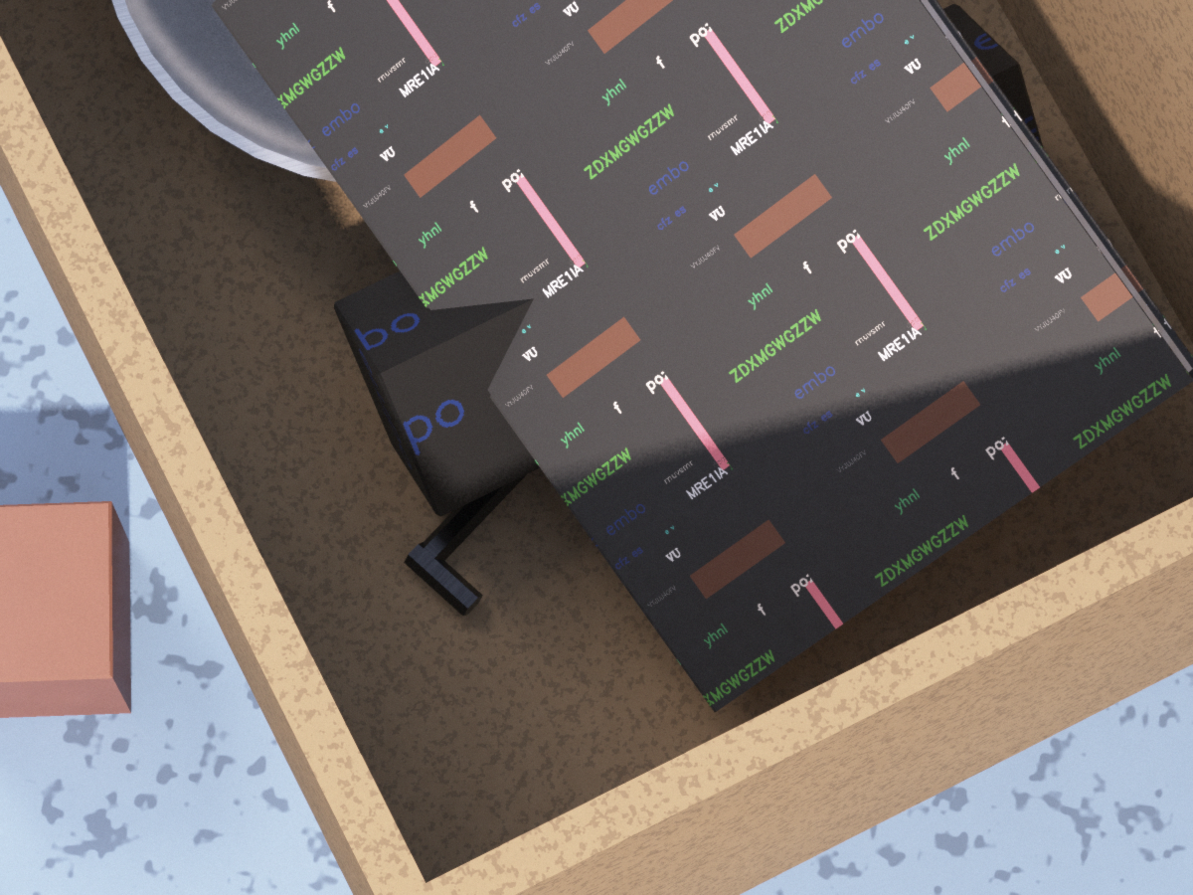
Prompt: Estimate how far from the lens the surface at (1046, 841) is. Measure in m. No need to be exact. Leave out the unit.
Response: 1.01

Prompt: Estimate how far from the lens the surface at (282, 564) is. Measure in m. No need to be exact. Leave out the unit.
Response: 1.03

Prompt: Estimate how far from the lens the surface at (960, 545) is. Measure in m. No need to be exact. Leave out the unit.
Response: 1.03

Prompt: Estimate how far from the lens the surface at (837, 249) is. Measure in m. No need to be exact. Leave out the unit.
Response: 0.96

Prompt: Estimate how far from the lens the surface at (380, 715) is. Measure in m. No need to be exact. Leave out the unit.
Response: 1.02

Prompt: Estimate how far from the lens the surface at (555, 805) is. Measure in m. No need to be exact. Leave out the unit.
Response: 1.01

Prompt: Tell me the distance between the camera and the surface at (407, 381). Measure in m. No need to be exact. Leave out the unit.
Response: 0.98

